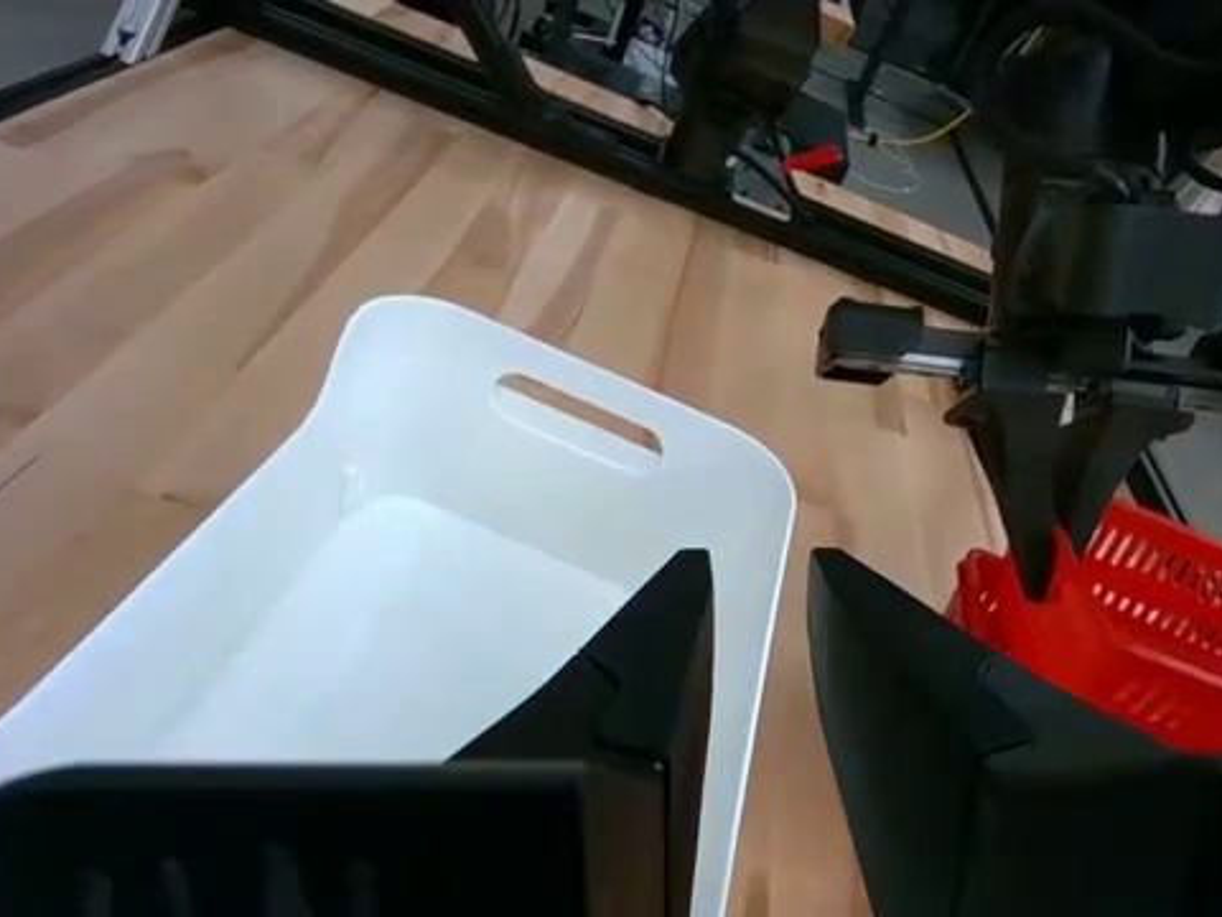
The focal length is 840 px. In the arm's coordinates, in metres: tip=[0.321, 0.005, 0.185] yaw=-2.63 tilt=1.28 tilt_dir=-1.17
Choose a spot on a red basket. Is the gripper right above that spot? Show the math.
Red basket: pixel (1215, 635)
Spot straight below the gripper: below the image
Error right in the image ≈ 0.271 m
Error up in the image ≈ 0.158 m
Image right, in the arm's axes = (cos(yaw), sin(yaw)) = (cos(-2.63), sin(-2.63)) = (-0.872, -0.490)
Image up, in the arm's axes = (-sin(yaw), cos(yaw)) = (0.490, -0.872)
Move = error right × image right + error up × image up = 0.271 × (-0.872, -0.490) + 0.158 × (0.490, -0.872) = (-0.159, -0.271) m
Target = tip + move = (0.321, 0.005) + (-0.159, -0.271) = (0.162, -0.266) m
Distance to move = √((-0.159)² + (-0.271)²) = 0.314 m
Lined up (within 0.02 m)? 0.314 ≥ 0.02, so no
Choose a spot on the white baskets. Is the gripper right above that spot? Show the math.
White baskets: pixel (413, 551)
Spot straight below the gripper: below the image
Error right in the image ≈ -0.060 m
Error up in the image ≈ 0.131 m
Image right, in the arm's axes = (cos(yaw), sin(yaw)) = (cos(-2.63), sin(-2.63)) = (-0.872, -0.490)
Image up, in the arm's axes = (-sin(yaw), cos(yaw)) = (0.490, -0.872)
Move = error right × image right + error up × image up = -0.060 × (-0.872, -0.490) + 0.131 × (0.490, -0.872) = (0.117, -0.085) m
Target = tip + move = (0.321, 0.005) + (0.117, -0.085) = (0.438, -0.080) m
Distance to move = √(0.117² + (-0.085)²) = 0.145 m
Lined up (within 0.02 m)? 0.145 ≥ 0.02, so no
